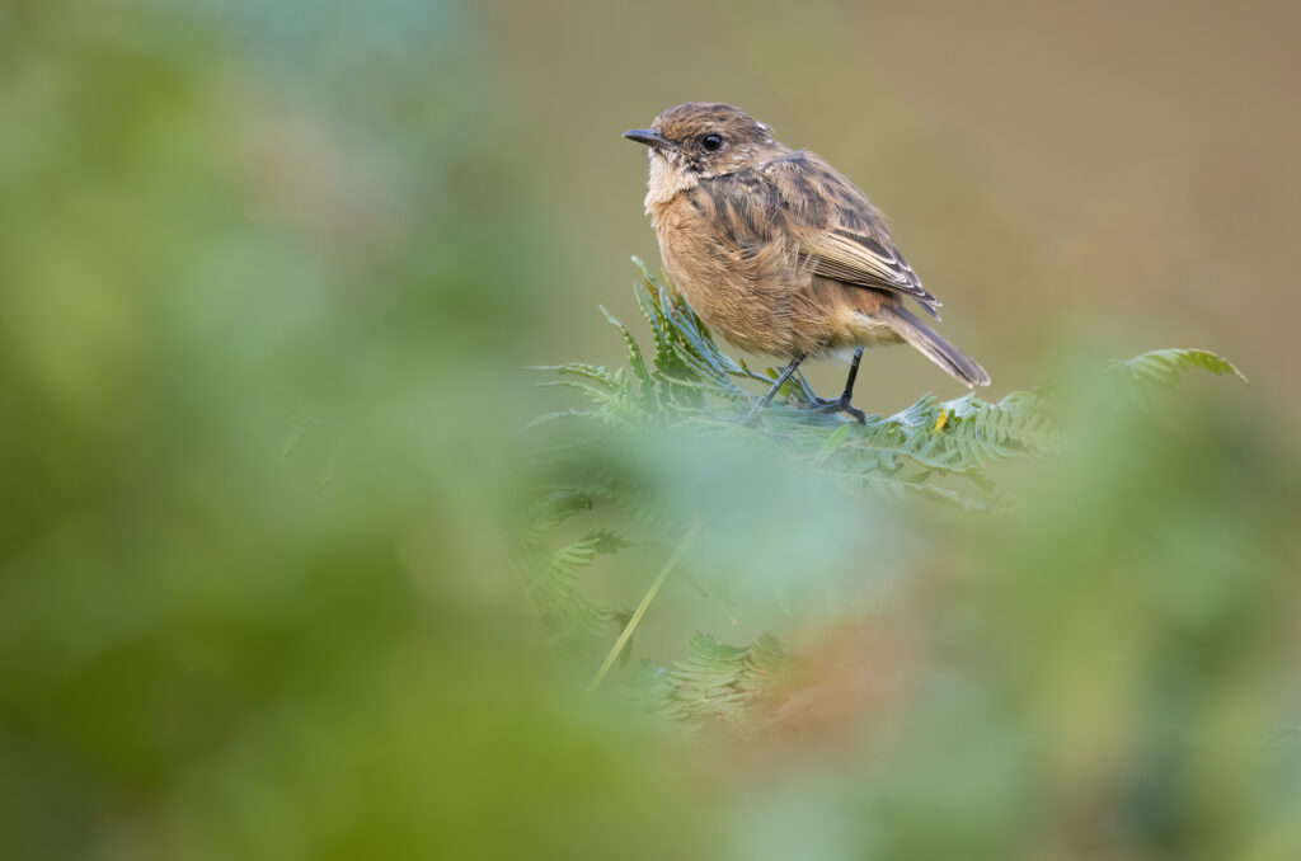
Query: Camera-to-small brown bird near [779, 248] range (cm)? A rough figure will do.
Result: 50cm
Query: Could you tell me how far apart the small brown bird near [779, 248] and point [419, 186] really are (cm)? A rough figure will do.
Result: 28cm
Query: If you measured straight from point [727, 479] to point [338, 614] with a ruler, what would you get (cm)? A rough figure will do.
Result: 5cm
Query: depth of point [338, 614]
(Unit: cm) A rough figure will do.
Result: 21cm
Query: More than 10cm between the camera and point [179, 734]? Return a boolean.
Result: true
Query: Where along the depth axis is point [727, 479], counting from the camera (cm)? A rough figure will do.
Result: 23cm
